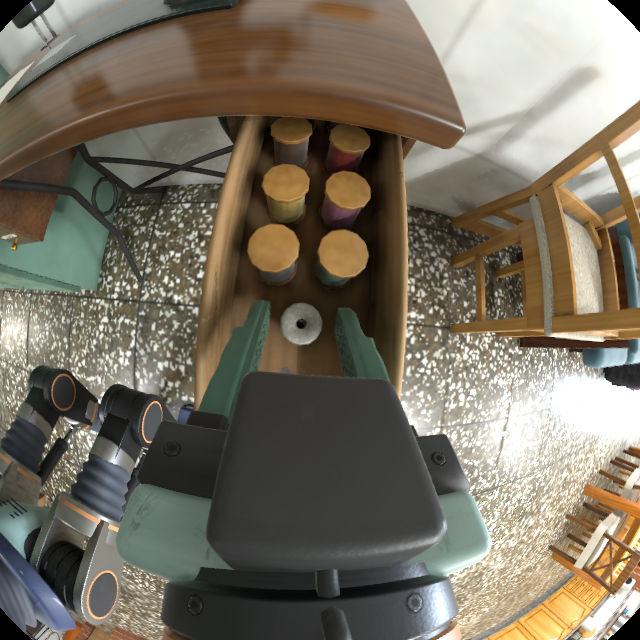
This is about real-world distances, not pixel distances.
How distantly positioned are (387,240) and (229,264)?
107 millimetres

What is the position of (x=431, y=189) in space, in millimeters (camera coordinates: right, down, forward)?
(407, -477, 805)

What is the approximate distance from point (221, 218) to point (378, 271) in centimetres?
11.2

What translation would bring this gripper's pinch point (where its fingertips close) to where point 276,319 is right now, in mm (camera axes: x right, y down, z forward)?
(-21, 2, 22)

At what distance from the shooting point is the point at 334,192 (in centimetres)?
15.6

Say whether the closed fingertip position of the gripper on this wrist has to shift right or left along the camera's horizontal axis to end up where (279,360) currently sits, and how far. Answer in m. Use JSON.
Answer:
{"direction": "left", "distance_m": 0.019}

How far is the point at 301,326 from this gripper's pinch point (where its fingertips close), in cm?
2.5

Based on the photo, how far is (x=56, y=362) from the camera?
0.727 metres

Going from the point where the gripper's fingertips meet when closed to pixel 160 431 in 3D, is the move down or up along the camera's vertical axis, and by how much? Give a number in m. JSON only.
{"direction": "down", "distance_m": 0.031}

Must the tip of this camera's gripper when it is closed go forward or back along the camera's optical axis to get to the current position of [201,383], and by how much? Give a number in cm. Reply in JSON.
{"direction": "back", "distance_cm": 4.3}

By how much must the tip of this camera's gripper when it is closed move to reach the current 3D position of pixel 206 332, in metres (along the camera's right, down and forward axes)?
(-0.049, 0.009, -0.039)

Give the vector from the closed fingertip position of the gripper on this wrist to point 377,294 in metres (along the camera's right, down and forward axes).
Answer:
(0.052, -0.015, 0.013)

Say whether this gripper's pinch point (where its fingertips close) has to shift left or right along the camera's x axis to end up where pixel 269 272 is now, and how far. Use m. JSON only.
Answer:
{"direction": "left", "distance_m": 0.019}

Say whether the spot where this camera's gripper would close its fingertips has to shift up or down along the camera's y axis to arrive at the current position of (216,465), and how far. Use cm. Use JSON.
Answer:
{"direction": "down", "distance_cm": 3.6}

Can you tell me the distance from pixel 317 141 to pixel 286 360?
20.0 centimetres

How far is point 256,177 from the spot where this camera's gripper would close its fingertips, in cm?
13.1

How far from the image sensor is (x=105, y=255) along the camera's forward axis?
2.597 ft

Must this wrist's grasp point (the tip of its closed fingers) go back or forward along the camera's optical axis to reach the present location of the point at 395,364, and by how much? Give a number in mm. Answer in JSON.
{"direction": "back", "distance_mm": 30}

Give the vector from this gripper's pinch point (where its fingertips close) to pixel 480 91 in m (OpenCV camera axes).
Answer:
(0.373, -0.512, 0.171)

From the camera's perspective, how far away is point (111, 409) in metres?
0.357
